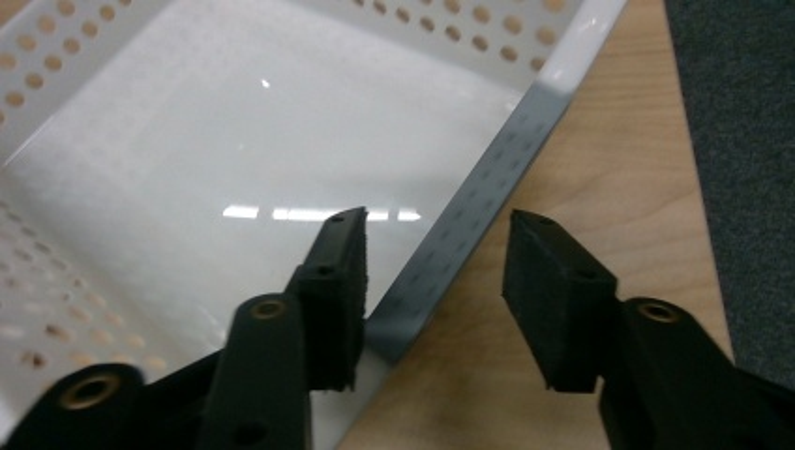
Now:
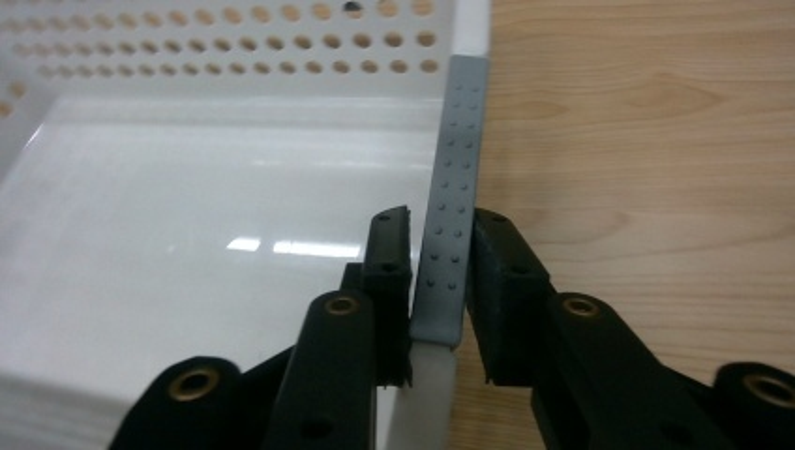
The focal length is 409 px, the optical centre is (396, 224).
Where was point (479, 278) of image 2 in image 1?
on the gripper
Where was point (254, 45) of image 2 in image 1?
out of view
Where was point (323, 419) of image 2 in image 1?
on the gripper
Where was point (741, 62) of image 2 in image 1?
out of view
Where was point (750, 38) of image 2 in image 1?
out of view
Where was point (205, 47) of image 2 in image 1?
out of view
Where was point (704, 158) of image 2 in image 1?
out of view
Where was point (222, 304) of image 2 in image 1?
[163, 99]
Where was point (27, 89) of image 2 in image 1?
out of view
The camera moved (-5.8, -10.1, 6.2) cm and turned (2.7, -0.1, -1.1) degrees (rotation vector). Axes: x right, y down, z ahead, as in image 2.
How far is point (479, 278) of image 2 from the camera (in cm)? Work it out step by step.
Same point in image 1: it moves with the camera, so can't triangulate
Estimated depth ≈ 8.8 cm
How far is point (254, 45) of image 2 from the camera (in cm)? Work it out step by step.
Same point in image 1: out of view, so can't triangulate
Estimated depth ≈ 19.8 cm
